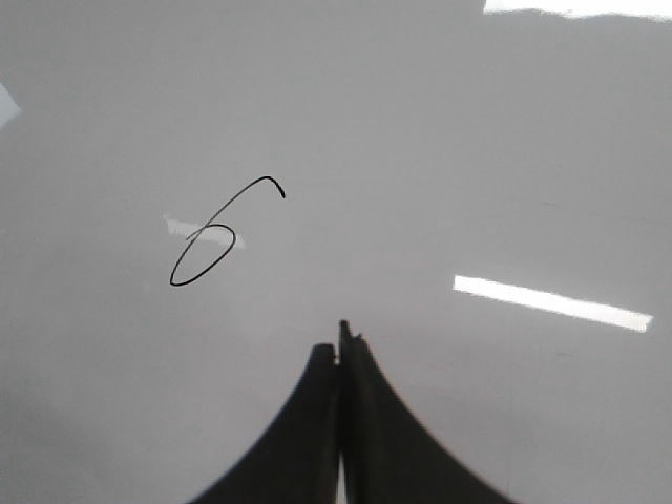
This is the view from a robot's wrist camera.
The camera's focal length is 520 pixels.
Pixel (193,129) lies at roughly 45 cm from the camera.
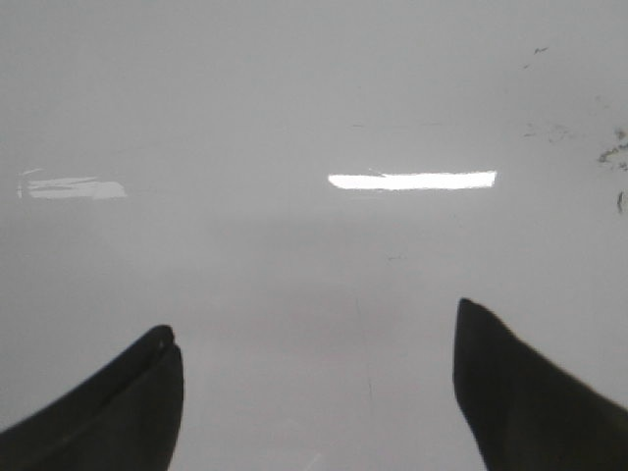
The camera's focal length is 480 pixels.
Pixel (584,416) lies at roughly 7 cm from the camera.
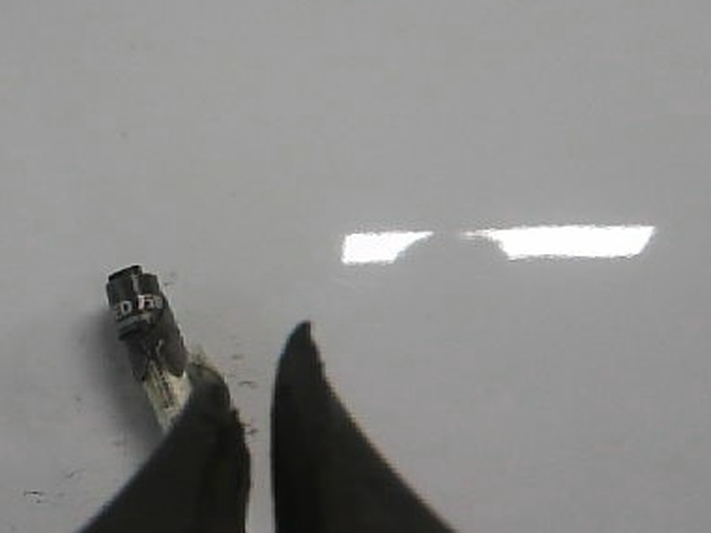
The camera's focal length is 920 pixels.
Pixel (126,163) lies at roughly 36 cm from the camera.
